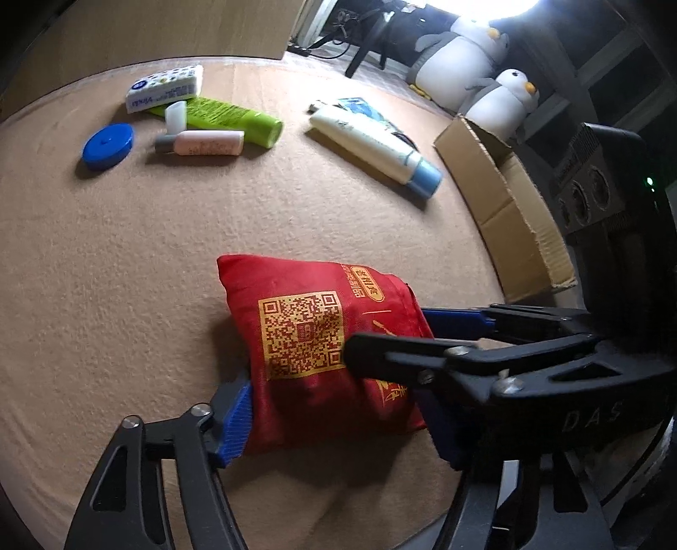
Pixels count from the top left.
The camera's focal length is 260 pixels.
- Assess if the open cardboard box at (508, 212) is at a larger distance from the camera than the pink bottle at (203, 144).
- yep
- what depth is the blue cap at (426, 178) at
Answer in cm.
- about 23.3cm
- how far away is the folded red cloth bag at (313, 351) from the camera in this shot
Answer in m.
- about 0.103m
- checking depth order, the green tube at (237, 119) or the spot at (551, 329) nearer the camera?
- the spot at (551, 329)
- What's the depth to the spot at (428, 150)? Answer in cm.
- about 31.3cm
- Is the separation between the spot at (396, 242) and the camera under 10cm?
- nope
